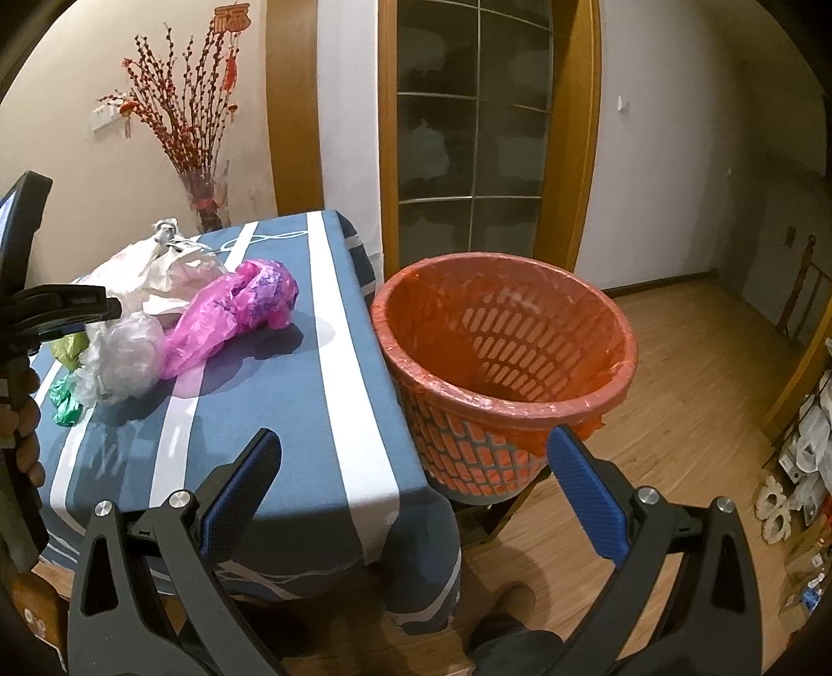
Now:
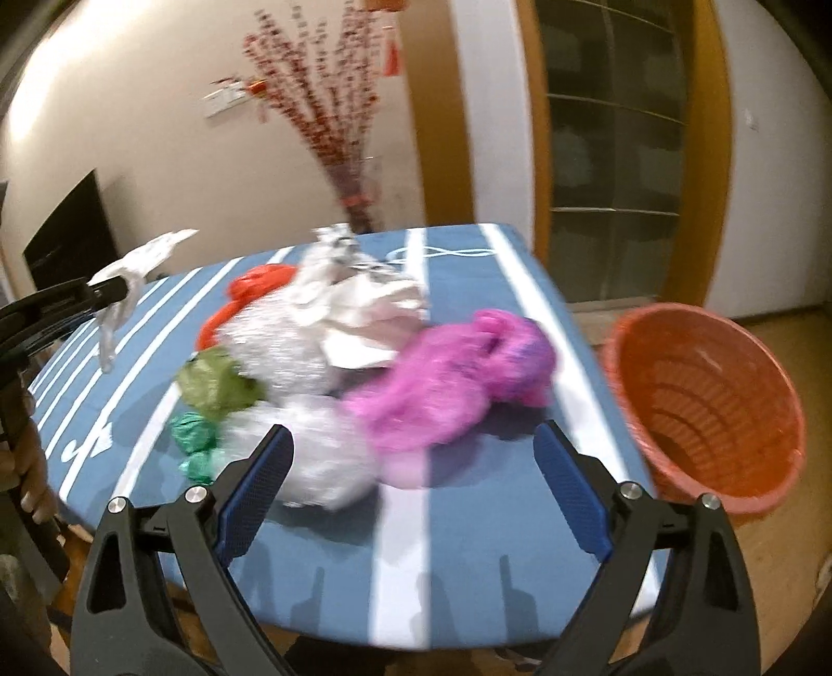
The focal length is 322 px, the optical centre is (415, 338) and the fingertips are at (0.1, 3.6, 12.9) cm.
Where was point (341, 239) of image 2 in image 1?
[161, 224]
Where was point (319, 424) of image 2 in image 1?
[117, 342]
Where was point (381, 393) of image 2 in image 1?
[173, 332]
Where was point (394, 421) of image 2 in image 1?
[178, 350]
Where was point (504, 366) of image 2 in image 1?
[247, 296]
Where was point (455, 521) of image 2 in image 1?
[211, 415]
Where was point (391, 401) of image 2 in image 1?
[176, 335]
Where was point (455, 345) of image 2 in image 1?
[220, 287]
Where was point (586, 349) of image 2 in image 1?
[353, 291]
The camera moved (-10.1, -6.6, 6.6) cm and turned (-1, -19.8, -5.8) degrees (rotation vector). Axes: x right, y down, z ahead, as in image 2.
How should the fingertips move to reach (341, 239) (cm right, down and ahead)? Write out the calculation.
In image 1: (161, 224)
Lens distortion: too large to triangulate
Depth ≈ 27.5 cm
Right of the camera ≈ -6.6 cm
Down from the camera ≈ -8.9 cm
Offset = (right, down, depth) - fingertips = (-6.6, -8.9, 27.5) - (0.1, 3.6, 12.9) = (-6.7, -12.5, 14.6) cm
If I closed now, would that point be between the fingertips? no
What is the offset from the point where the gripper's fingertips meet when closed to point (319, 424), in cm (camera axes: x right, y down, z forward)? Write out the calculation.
In image 1: (117, 342)
Lens distortion: too large to triangulate
Depth ≈ 16.0 cm
Right of the camera ≈ -5.1 cm
Down from the camera ≈ 4.5 cm
Offset = (right, down, depth) - fingertips = (-5.1, 4.5, 16.0) - (0.1, 3.6, 12.9) = (-5.2, 0.9, 3.1) cm
If I closed now, would that point be between the fingertips? no
